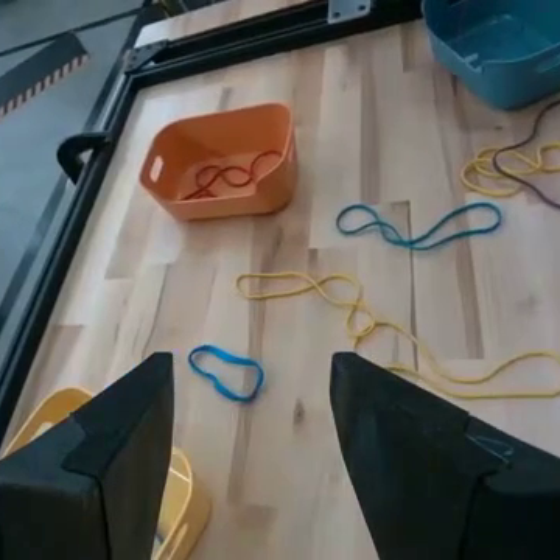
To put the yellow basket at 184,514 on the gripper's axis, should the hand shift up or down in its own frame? To aim directly at the yellow basket at 184,514, the end effector must shift, in its own frame, down.
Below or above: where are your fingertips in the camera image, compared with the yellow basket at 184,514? In the camera image, the fingertips are above the yellow basket at 184,514.
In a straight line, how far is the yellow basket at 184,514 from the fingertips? The fingertips are 0.236 m from the yellow basket at 184,514.
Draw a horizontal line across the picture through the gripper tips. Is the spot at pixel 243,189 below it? No.
